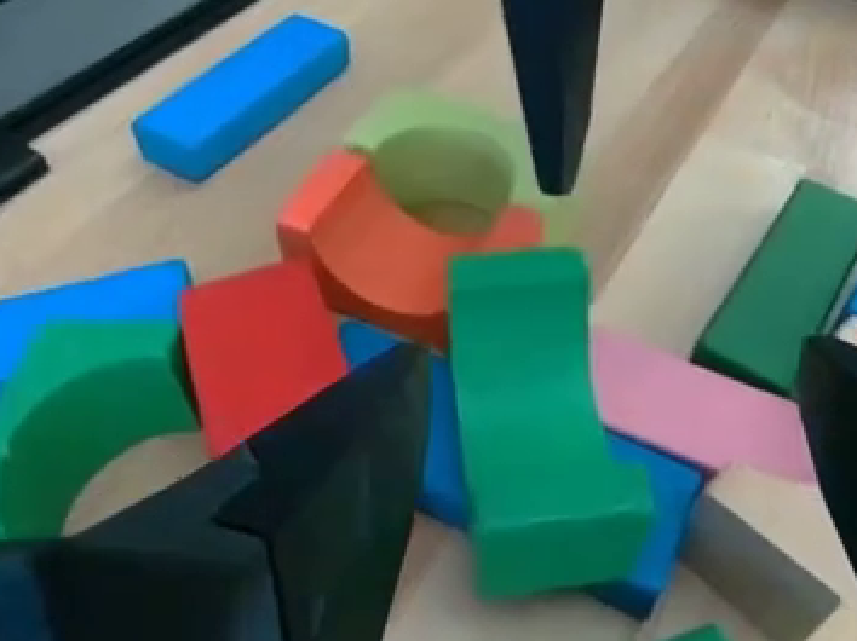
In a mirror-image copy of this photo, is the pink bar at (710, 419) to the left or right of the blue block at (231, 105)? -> left
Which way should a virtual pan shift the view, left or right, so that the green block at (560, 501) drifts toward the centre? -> right
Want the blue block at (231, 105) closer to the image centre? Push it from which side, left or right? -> left
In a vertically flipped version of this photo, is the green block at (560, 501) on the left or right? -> right
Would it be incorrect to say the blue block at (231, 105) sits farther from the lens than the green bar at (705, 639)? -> no
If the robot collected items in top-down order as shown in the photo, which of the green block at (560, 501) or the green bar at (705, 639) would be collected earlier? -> the green block
